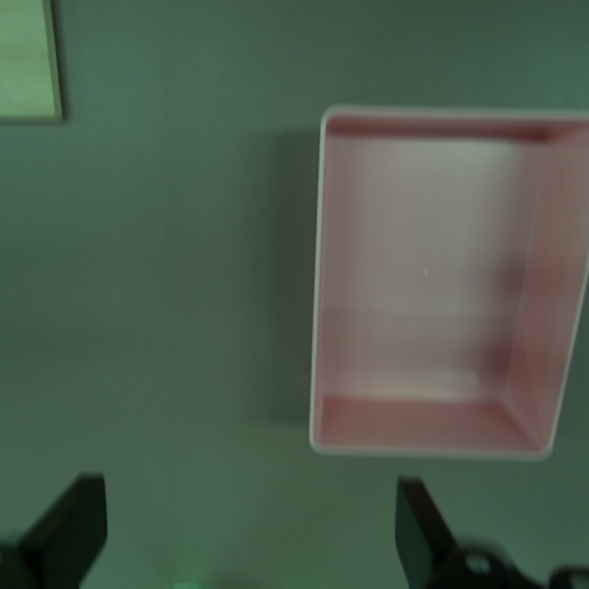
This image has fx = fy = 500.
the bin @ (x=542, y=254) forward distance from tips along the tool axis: 34.4cm
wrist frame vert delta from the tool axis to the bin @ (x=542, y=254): 7.5cm up
